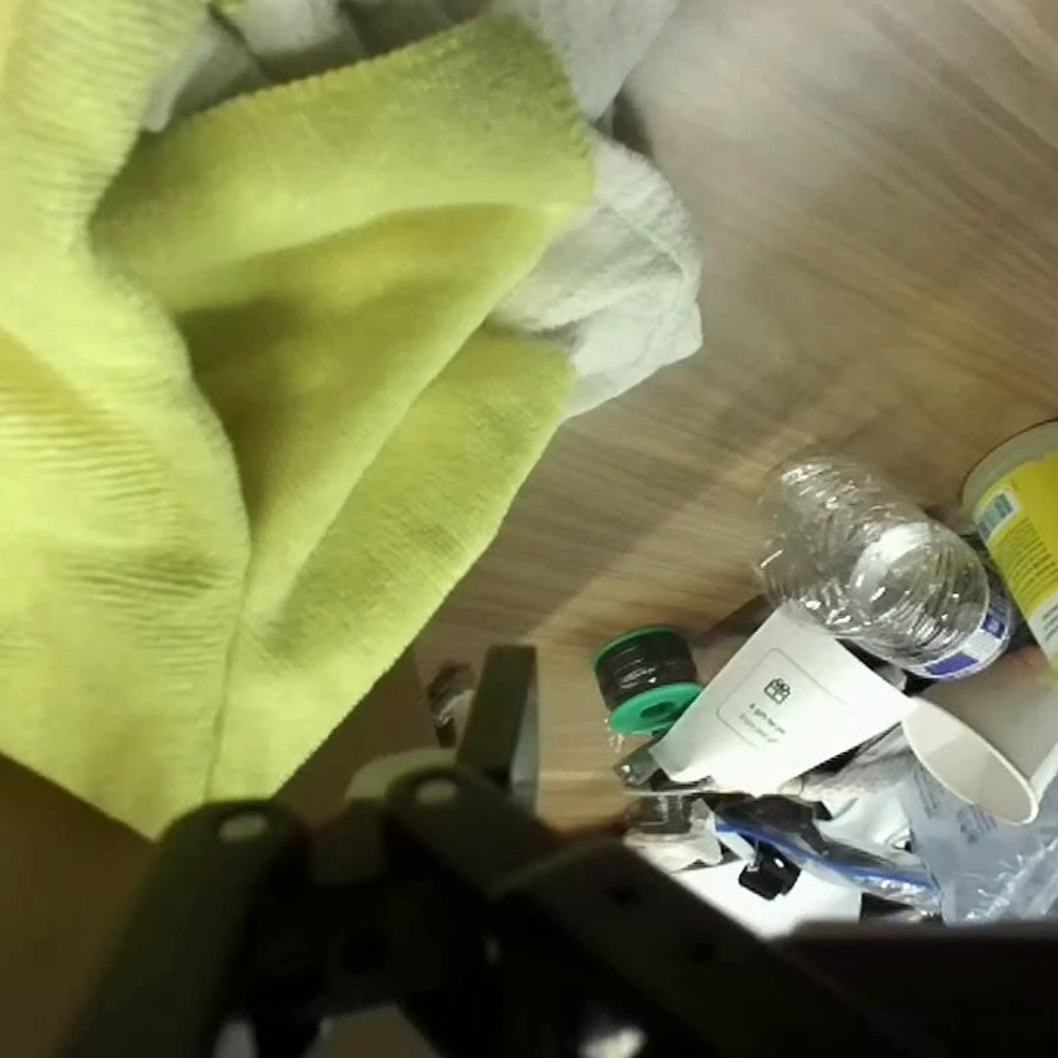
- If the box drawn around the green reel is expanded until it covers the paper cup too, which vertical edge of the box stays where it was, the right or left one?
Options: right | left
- left
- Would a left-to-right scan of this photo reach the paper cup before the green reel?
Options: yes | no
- no
